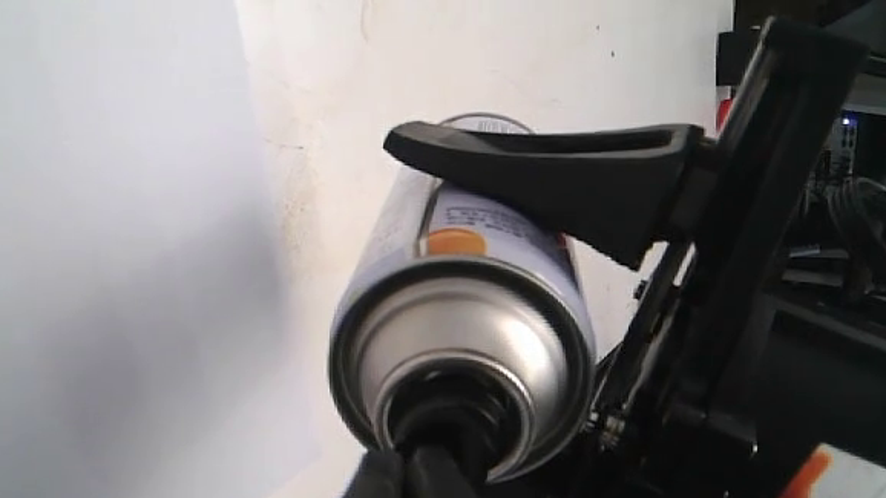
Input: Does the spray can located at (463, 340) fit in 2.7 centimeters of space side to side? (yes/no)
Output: no
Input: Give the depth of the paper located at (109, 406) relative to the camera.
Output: 25.1 centimeters
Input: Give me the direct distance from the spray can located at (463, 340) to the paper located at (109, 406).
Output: 14.7 centimeters
